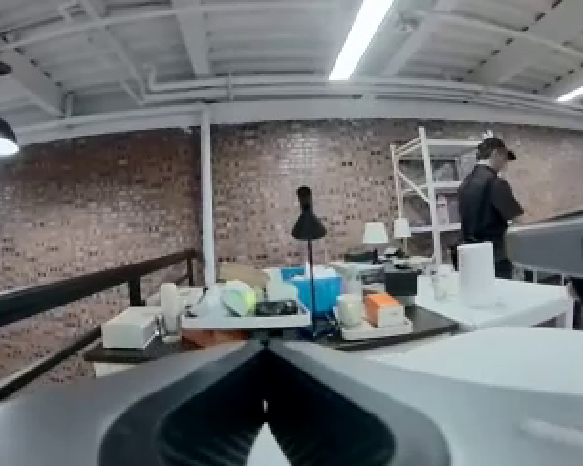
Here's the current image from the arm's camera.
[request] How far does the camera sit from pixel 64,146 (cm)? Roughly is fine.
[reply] Approximately 274 cm.
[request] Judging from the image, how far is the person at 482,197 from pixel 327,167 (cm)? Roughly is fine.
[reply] roughly 178 cm
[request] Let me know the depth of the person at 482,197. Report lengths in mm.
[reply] Approximately 1655 mm.
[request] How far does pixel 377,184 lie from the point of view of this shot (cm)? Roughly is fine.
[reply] Estimated at 323 cm.
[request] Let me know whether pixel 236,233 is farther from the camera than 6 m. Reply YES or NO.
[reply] NO
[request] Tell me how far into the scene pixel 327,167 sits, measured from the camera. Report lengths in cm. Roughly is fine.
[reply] That's 316 cm.
